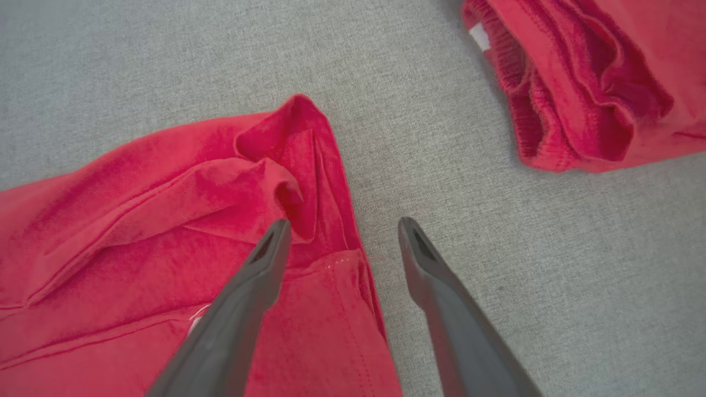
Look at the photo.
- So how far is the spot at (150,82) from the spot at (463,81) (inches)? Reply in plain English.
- Measured point to point, the spot at (150,82) and the spot at (463,81) are 7.2 in apart.
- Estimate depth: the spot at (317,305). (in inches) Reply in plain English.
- The spot at (317,305) is at a depth of 5.0 in.
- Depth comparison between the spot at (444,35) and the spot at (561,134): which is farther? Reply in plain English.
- Between the spot at (444,35) and the spot at (561,134), the one lying at greater depth is the spot at (444,35).
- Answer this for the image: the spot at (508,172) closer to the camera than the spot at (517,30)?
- no
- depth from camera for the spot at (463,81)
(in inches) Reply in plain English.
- The distance from the camera to the spot at (463,81) is 5.8 in.
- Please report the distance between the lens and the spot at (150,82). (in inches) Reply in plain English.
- The spot at (150,82) is at a depth of 6.2 in.
